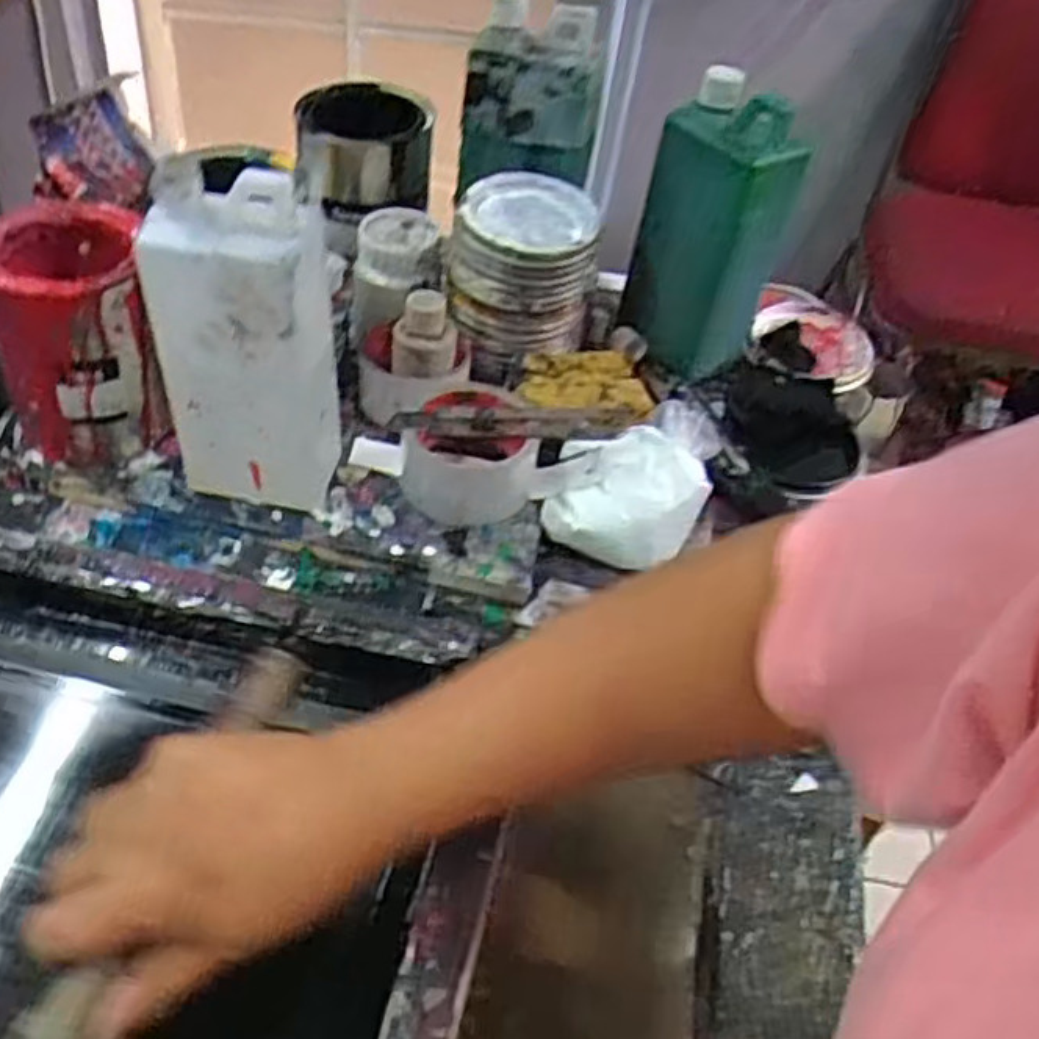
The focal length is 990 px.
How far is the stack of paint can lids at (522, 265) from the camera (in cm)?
73.1
